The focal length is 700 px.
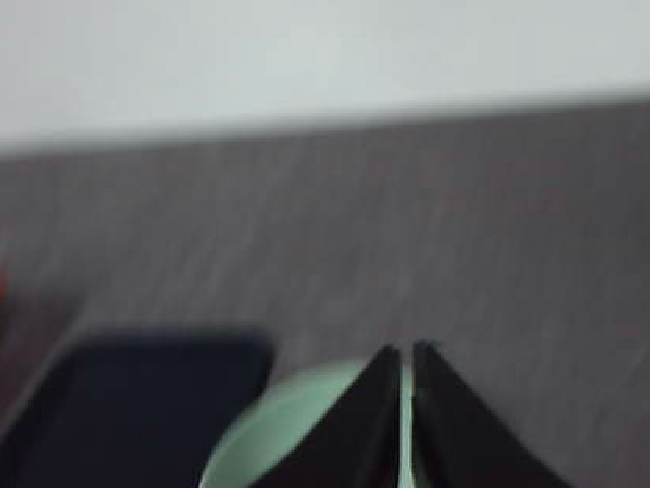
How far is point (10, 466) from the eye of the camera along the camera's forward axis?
1.569ft

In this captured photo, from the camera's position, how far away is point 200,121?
81.7cm

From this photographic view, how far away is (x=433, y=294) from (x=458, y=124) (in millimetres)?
260

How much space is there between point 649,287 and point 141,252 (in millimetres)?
426

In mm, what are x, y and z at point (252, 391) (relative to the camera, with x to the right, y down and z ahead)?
(-46, 96, 477)

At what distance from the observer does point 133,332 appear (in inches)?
22.19

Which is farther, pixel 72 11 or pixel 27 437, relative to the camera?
pixel 72 11

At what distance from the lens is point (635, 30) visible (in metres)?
0.632

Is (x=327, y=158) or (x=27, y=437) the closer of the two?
(x=27, y=437)

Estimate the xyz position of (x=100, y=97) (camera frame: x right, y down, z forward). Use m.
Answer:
(-0.253, -0.167, 0.830)

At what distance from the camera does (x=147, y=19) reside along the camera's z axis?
752mm

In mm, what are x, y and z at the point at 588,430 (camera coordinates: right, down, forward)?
(150, 107, 399)

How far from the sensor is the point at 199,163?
770 millimetres

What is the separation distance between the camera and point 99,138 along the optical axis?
864 millimetres

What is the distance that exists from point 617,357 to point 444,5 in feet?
1.264

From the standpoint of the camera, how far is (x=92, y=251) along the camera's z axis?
67.2 cm

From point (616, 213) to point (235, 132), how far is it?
17.43 inches

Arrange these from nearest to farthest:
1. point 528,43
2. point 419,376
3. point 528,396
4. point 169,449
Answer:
point 419,376 → point 528,396 → point 169,449 → point 528,43

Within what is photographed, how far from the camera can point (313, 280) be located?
564 millimetres

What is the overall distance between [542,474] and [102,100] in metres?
0.821

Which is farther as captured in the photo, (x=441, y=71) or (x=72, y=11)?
(x=72, y=11)

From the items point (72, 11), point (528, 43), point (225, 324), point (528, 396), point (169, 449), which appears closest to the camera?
point (528, 396)

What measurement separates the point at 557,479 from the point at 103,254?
624mm
